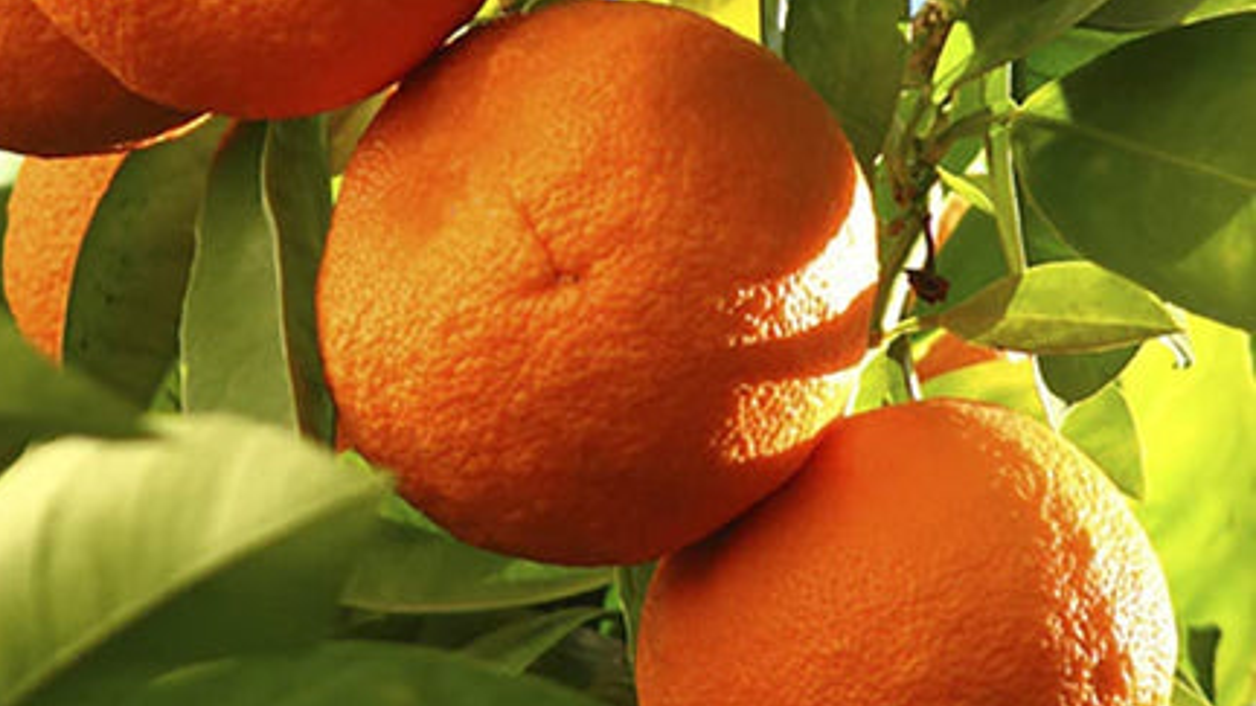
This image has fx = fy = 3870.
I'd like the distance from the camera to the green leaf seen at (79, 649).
The camera is 419 mm from the green leaf seen at (79, 649).
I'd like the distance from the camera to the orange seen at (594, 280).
The camera is 507 mm from the orange seen at (594, 280).
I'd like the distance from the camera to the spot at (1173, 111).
The camera is 588 mm from the spot at (1173, 111).
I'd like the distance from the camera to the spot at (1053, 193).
The camera is 601 mm from the spot at (1053, 193).
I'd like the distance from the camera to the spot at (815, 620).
The camera is 528 mm from the spot at (815, 620).
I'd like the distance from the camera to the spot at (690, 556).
The camera is 553 mm from the spot at (690, 556).
